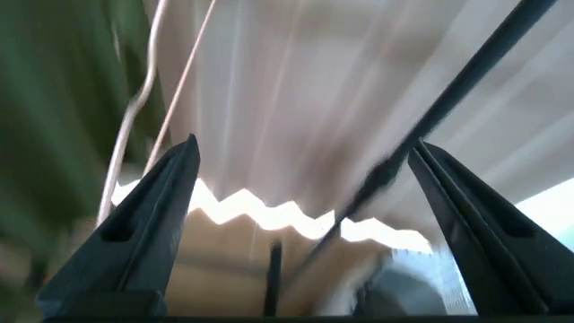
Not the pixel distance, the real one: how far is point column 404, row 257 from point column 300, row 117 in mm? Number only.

421

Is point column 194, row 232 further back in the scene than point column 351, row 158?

Yes.

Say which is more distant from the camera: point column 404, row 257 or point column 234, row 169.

point column 234, row 169

